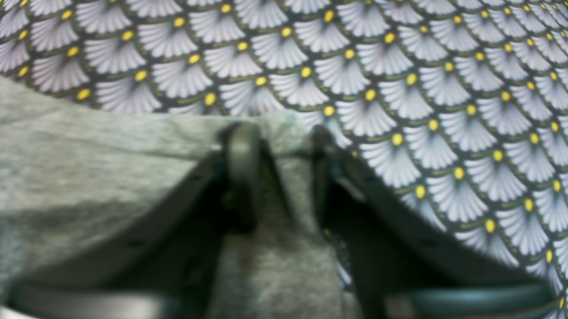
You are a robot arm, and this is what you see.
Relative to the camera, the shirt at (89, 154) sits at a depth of 10.1 cm.
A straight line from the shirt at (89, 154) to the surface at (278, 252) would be 8.8 cm long.
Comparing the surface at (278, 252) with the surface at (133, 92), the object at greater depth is the surface at (133, 92).
